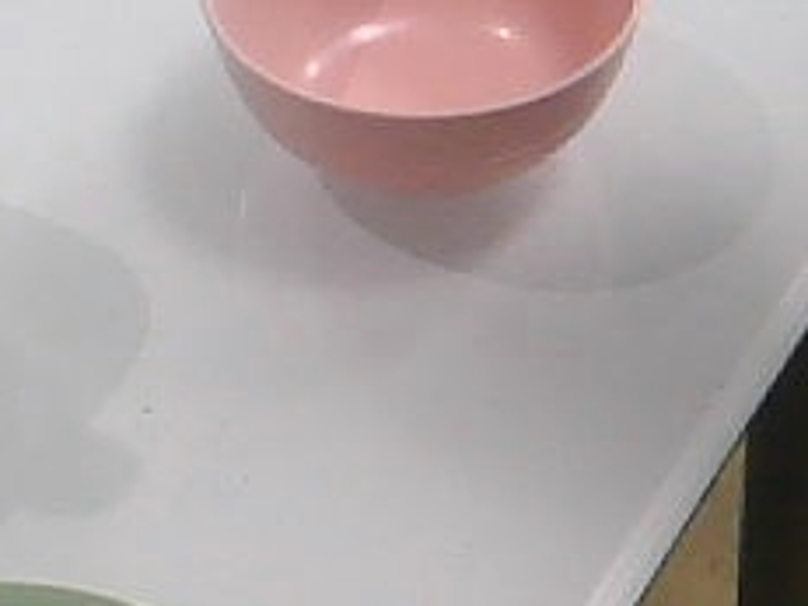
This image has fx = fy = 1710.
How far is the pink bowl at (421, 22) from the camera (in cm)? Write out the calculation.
Real span: about 12.9 cm
Edge pixels: (211, 26), (634, 26)
Apparent span = 634 - 211 = 423 px
Depth = focal length * real span / apparent span = 1710 * 12.9 / 423 = 52.1 cm
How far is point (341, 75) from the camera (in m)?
0.56
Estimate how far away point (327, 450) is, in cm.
47.5
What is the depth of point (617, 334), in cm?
50.4
